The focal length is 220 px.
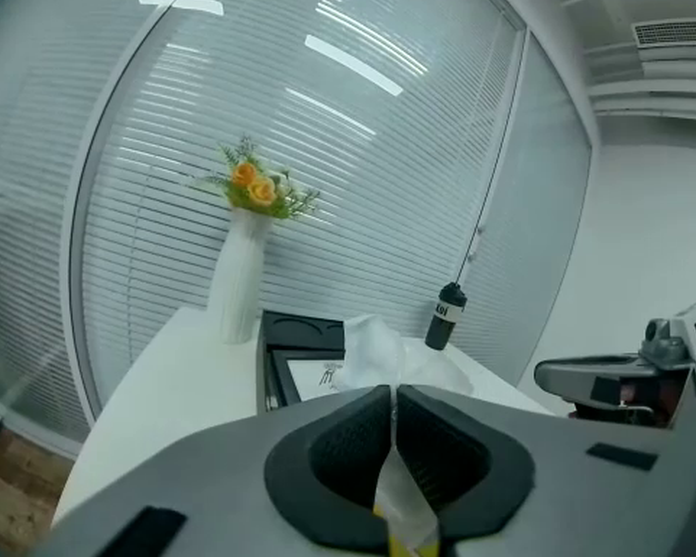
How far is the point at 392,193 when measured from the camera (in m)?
0.549

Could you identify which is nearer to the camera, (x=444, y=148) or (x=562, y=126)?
(x=444, y=148)

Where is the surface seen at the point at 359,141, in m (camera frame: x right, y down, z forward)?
(0.018, -0.337, 0.485)

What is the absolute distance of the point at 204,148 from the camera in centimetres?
39.2

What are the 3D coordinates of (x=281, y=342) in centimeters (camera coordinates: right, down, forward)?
(-9.1, 8.5, 29.1)

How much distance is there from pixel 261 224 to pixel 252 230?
0.056 ft

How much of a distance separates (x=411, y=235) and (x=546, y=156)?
90.6 centimetres

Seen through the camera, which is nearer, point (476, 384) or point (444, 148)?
point (476, 384)

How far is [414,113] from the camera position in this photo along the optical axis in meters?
0.501

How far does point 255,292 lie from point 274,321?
0.263ft

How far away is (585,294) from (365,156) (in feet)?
5.138

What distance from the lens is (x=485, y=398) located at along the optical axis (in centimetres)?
38.4

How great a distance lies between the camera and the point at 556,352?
971 mm

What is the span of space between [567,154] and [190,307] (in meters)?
1.834

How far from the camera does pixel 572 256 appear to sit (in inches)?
39.68

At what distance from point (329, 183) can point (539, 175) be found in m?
0.975

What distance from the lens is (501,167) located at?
609 millimetres

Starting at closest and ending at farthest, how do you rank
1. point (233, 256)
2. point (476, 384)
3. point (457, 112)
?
point (233, 256) < point (476, 384) < point (457, 112)

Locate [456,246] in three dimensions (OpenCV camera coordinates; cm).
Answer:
(35.8, -10.8, 66.1)

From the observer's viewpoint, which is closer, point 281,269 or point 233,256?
point 233,256

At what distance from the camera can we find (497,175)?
615 millimetres

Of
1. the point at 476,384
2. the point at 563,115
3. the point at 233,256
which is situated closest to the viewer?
the point at 233,256

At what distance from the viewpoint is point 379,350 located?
12.0 cm
